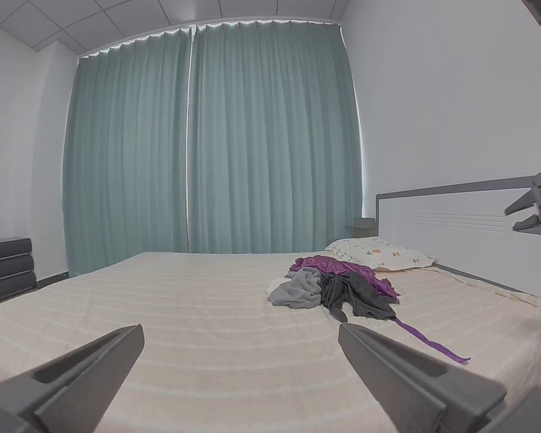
Pixel (413, 93) vs pixel (61, 175): is the first one nearer the camera?
Yes
Please estimate how far pixel (61, 175) lies from pixel (249, 169). (in meters) Leave out the unit.
2.24
How far away from the viewer does pixel (105, 201) sit? (in meters) Leave out the unit.
1.86
